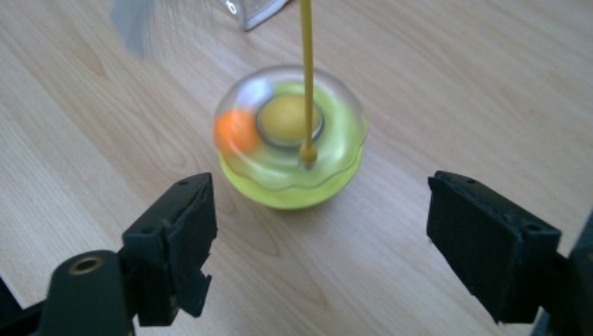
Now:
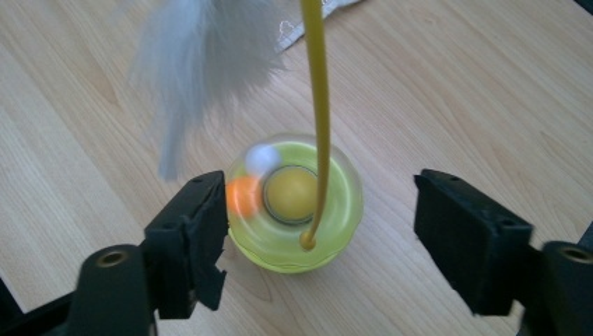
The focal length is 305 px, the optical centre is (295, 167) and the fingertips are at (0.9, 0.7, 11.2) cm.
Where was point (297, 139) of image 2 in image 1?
[289, 70]
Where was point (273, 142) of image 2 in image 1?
[264, 74]
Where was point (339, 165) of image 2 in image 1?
[334, 89]
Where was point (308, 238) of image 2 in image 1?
[306, 148]
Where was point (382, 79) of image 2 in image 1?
[374, 34]
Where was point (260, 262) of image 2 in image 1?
[261, 195]
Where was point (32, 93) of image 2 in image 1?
[19, 71]
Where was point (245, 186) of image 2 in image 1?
[237, 118]
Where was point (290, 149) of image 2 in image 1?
[282, 79]
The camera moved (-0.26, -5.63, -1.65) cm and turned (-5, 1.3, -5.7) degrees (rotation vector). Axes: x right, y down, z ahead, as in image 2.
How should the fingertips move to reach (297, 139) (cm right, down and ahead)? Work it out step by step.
In image 1: (289, 70)
Lens distortion: small
With the camera's turn undone = (289, 70) rotated by (5, -1.3, 5.7) degrees = (293, 39)
Disparity in y = 39 - 139 = -100 px
Pixels from centre = 39 - 167 = -128 px
Depth = (focal length × move down - pixels from centre × move ahead) / disparity = (305 × (-5.63) - (-128) × (-1.65)) / (-100) = (-1717.15 - 211.2) / (-100) = -1928.35 / (-100) = 19.3 cm
Right of the camera = (x - centre x) × depth / focal length = (297 - 295) × 19.3 / 305 = 0.1 cm
Down from the camera = (y - centre y) × depth / focal length = (139 - 167) × 19.3 / 305 = -1.8 cm
From the fingertips = (right, down, depth) - fingertips = (0.1, -1.8, 19.3) - (0.9, 0.7, 11.2) = (-0.8, -2.5, 8.1) cm
Between the fingers? no
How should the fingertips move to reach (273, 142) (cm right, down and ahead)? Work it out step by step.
In image 1: (264, 74)
Lens distortion: small
With the camera's turn undone = (264, 74) rotated by (5, -1.3, 5.7) degrees = (267, 41)
Disparity in y = 41 - 142 = -101 px
Pixels from centre = 41 - 167 = -126 px
Depth = (focal length × move down - pixels from centre × move ahead) / disparity = (305 × (-5.63) - (-126) × (-1.65)) / (-101) = (-1717.15 - 207.9) / (-101) = -1925.05 / (-101) = 19.1 cm
Right of the camera = (x - centre x) × depth / focal length = (273 - 295) × 19.1 / 305 = -1.4 cm
Down from the camera = (y - centre y) × depth / focal length = (142 - 167) × 19.1 / 305 = -1.6 cm
From the fingertips = (right, down, depth) - fingertips = (-1.4, -1.6, 19.1) - (0.9, 0.7, 11.2) = (-2.3, -2.3, 7.9) cm
Between the fingers? no
